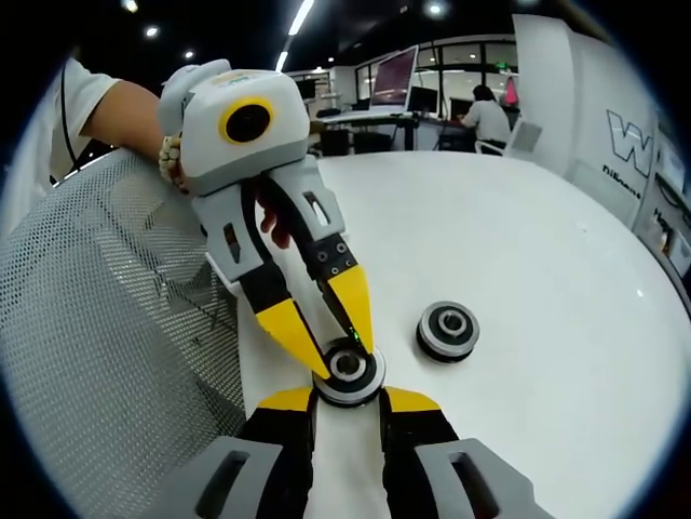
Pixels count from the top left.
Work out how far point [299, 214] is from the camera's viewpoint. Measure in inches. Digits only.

5.0

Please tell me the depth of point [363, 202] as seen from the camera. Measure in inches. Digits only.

12.3

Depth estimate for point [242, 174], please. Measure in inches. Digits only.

4.3

